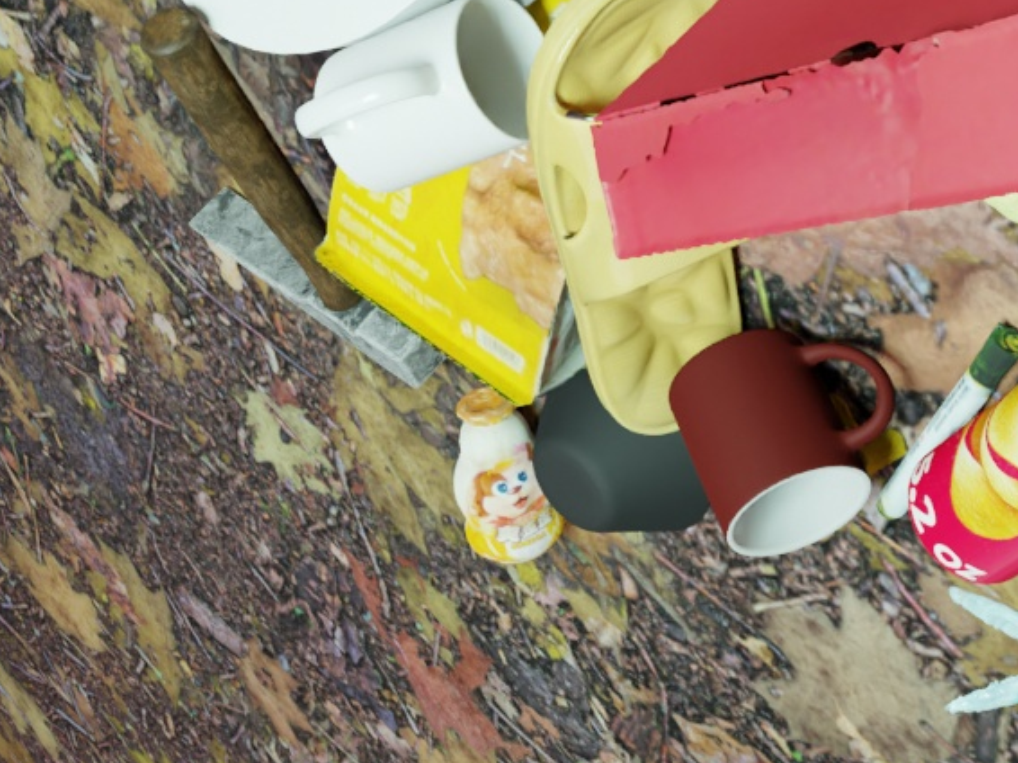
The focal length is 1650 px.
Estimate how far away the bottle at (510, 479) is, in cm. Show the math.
Edges: (464, 394), (526, 563)
Real size ≈ 10.9 cm
Size in pixels = sqrt((526 - 464)^2 + (563 - 394)^2) = 180 px
Distance from the camera = focal length * real size / size in pixels = 1650 * 10.9 / 180 = 99.9 cm
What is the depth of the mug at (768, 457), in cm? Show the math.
Edges: (773, 329), (773, 556)
Real size ≈ 10.8 cm
Size in pixels = 556 - 329 = 227 px
Distance from the camera = focal length * real size / size in pixels = 1650 * 10.8 / 227 = 78.5 cm
